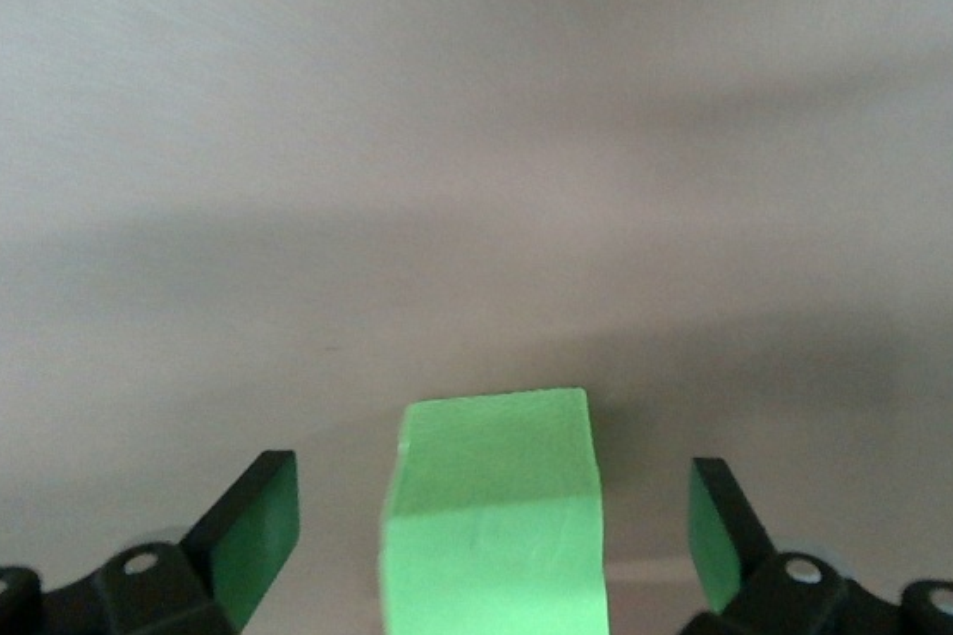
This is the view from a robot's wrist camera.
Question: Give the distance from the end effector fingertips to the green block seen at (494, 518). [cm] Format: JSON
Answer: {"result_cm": 0.9}

